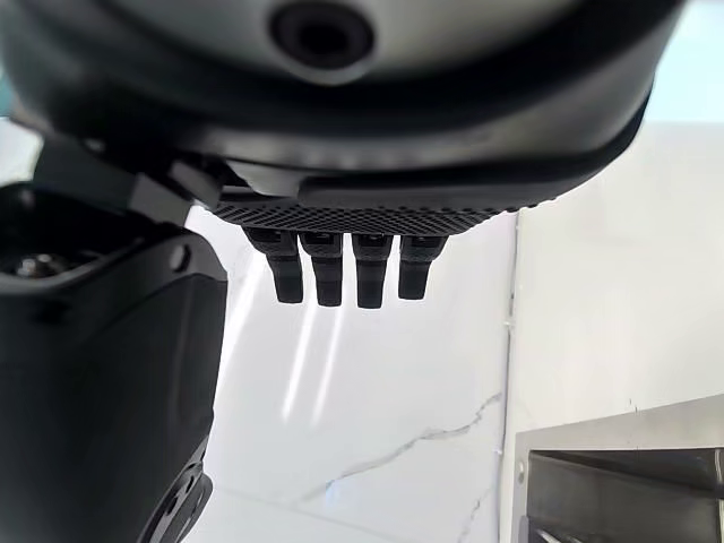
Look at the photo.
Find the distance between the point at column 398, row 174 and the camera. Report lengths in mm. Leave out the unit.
58
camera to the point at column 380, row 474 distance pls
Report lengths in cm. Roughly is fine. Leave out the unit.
46
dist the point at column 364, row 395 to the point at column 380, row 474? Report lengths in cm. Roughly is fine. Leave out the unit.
10
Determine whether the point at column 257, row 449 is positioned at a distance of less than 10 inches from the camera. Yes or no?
No.
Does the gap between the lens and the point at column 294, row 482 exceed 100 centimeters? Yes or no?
No.
